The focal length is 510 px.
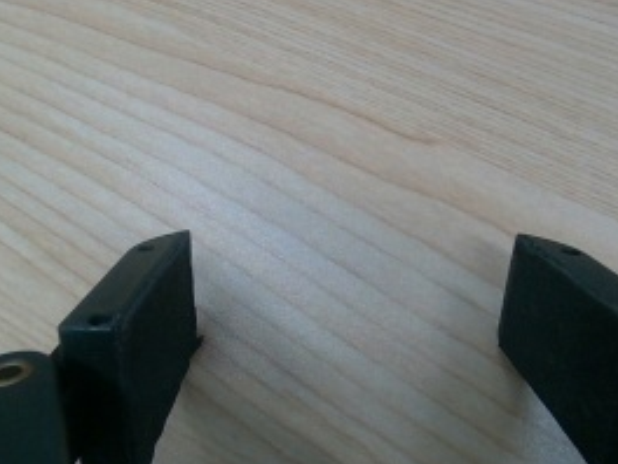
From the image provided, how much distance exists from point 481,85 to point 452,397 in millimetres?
88

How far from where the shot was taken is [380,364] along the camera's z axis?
0.340 ft

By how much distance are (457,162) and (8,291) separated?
11.0cm

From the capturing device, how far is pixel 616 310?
6.6 centimetres

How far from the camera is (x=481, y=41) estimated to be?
0.154 metres

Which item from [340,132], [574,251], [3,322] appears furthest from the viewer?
[340,132]

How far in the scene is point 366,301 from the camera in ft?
0.363

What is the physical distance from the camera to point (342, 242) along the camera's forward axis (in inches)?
4.64

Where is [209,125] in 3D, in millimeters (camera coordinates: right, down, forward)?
(-26, -28, 136)

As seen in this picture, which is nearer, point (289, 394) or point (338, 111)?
point (289, 394)

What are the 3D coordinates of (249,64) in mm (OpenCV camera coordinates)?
(-17, -48, 148)

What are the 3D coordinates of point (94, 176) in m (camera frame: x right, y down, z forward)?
(-0.054, -0.014, 0.127)

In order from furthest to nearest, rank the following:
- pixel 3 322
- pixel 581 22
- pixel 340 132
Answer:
pixel 581 22
pixel 340 132
pixel 3 322

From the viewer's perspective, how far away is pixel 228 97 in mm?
141

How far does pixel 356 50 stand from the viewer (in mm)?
151

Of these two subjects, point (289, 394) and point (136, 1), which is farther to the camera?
point (136, 1)

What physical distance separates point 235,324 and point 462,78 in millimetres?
94

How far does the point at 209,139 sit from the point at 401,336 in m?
0.070

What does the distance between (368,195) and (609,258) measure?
2.23 inches

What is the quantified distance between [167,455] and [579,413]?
0.232 feet

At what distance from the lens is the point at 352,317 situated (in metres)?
0.109

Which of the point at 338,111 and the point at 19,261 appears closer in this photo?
the point at 19,261

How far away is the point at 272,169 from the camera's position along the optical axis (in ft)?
0.421
